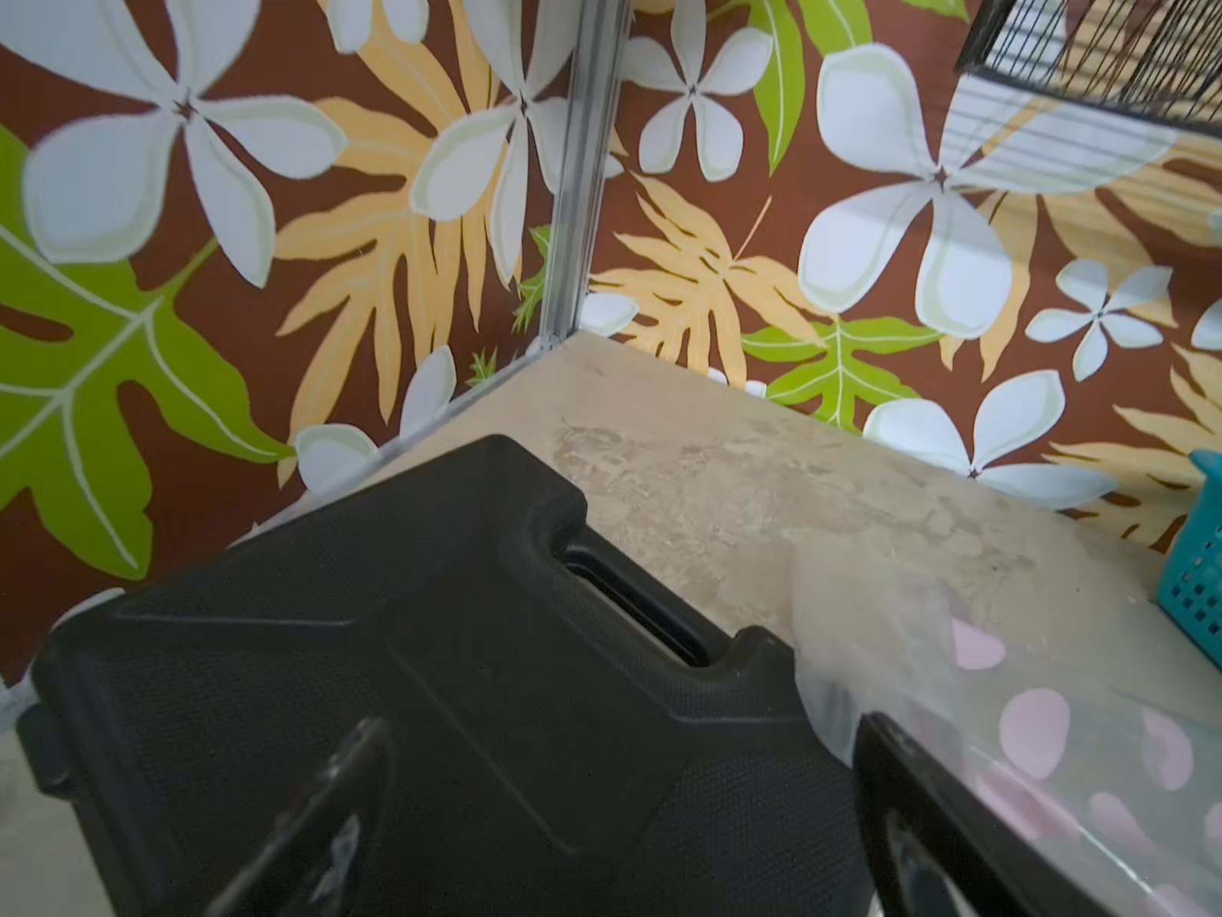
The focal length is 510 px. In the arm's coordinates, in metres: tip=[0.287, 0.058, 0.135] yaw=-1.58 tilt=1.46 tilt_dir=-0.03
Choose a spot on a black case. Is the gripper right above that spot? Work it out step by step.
Black case: pixel (391, 683)
Spot straight below the gripper: (569, 891)
Offset right in the picture ≈ -0.061 m
Offset up in the picture ≈ 0.045 m
Picture right, in the arm's axes = (cos(yaw), sin(yaw)) = (cos(-1.58), sin(-1.58)) = (-0.009, -1.000)
Picture up, in the arm's axes = (-sin(yaw), cos(yaw)) = (1.000, -0.009)
Move = offset right × picture right + offset up × picture up = -0.061 × (-0.009, -1.000) + 0.045 × (1.000, -0.009) = (0.046, 0.061) m
New position = tip + move = (0.287, 0.058) + (0.046, 0.061) = (0.333, 0.119) m
Distance to move = √(0.046² + 0.061²) = 0.076 m
Lined up (within 0.02 m)? 0.076 ≥ 0.02, so no
